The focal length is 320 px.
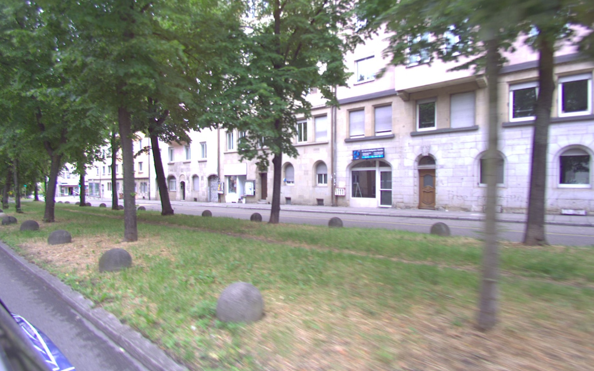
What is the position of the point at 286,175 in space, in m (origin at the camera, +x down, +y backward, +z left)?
(-0.75, -24.96, 0.82)

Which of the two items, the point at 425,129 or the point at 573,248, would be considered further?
the point at 425,129

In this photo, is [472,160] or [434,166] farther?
[434,166]

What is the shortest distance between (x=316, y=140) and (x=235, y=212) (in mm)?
7497

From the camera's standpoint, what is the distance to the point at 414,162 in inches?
707

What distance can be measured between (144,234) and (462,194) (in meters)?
14.8

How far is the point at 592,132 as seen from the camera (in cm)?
1319

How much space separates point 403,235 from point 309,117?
4.29 metres

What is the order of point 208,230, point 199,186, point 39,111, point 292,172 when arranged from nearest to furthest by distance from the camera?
point 208,230 → point 39,111 → point 292,172 → point 199,186

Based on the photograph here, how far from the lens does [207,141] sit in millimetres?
31726

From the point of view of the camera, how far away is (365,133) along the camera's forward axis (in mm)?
19981

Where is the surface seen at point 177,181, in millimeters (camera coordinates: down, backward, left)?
(-487, -36004, 13509)

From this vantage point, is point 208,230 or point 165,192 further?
point 165,192

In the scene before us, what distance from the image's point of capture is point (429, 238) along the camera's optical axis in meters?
7.02

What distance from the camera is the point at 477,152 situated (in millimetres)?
15896

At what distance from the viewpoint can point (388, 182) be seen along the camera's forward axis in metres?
19.5

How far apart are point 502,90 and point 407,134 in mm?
16513

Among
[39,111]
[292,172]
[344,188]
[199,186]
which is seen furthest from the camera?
[199,186]

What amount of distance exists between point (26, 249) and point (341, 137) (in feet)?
55.9

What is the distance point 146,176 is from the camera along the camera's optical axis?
4206 cm

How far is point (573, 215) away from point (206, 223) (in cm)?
1468

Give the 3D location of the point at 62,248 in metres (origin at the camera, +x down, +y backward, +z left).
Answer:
(1.42, -7.34, 5.43)

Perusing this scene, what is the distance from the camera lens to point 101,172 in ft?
183
